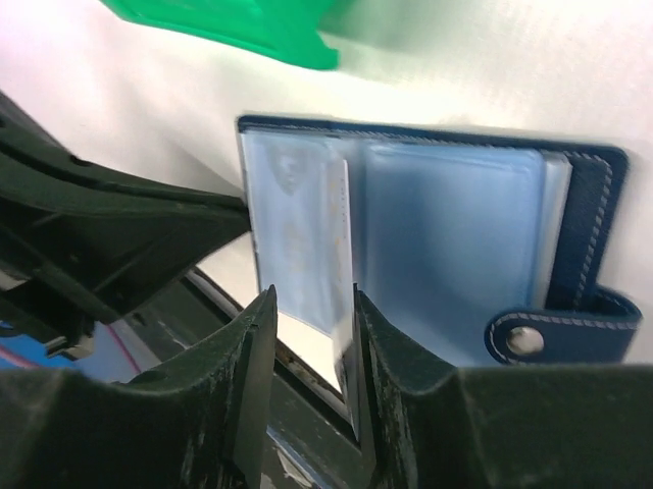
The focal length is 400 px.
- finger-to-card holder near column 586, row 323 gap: 88 mm
